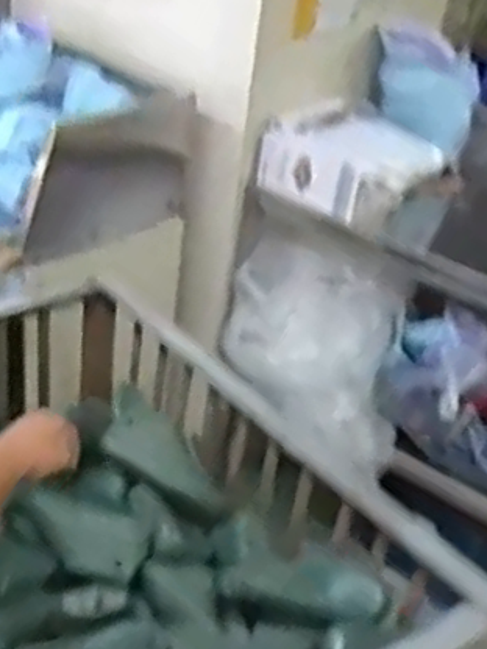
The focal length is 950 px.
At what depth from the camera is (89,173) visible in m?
1.697

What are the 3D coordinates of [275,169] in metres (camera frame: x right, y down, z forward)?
(0.055, -0.283, 1.864)

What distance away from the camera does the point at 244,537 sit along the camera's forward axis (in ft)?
4.011

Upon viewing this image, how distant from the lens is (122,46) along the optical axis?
208.1cm

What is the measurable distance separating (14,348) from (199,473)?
38.0 cm

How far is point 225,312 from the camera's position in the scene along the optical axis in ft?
6.610

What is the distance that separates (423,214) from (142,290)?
1.887 ft

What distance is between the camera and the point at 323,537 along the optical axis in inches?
46.13

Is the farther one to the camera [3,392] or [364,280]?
[364,280]

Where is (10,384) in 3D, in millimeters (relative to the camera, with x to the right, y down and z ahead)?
(-376, 95, 1508)

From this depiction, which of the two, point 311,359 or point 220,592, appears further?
point 311,359

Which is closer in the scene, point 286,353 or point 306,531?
point 306,531

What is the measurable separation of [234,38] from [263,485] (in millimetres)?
951

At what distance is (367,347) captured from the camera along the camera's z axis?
73.19 inches

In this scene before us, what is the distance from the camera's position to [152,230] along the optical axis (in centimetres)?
186.7

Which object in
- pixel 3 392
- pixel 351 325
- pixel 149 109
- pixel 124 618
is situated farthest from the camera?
pixel 351 325

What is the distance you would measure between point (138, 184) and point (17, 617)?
36.67 inches

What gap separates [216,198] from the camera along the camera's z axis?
1.986 metres

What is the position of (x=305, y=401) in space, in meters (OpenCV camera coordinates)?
(0.121, 0.155, 1.899)

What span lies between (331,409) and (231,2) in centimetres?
76.9

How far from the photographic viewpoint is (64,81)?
1.877m

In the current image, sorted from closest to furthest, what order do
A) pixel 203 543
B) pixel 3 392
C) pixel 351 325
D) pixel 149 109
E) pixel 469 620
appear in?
pixel 469 620 → pixel 203 543 → pixel 3 392 → pixel 149 109 → pixel 351 325

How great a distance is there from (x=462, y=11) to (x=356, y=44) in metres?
0.908
